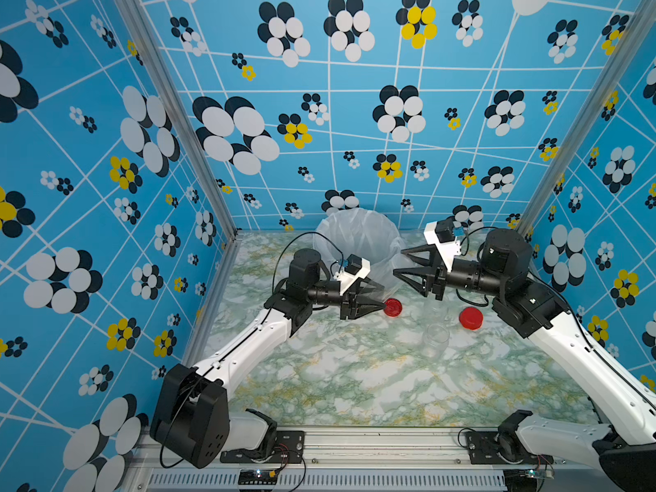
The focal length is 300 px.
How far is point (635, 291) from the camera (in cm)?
75.2
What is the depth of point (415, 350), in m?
0.918
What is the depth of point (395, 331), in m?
0.960
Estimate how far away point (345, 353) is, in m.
0.915
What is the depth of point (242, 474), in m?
0.732
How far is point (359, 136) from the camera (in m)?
0.963
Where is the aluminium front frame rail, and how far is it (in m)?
(333, 460), 0.741 m
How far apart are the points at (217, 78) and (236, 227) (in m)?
0.574
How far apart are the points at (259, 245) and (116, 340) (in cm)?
58.1
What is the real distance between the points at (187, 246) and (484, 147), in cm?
100.7
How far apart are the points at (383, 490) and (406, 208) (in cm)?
89.3
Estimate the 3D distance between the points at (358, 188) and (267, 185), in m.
0.334
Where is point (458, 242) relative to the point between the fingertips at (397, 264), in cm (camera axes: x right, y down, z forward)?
9.7, -3.9, -8.2
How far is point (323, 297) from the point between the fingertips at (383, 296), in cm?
14.2
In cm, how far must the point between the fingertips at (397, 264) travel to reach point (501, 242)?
20.1
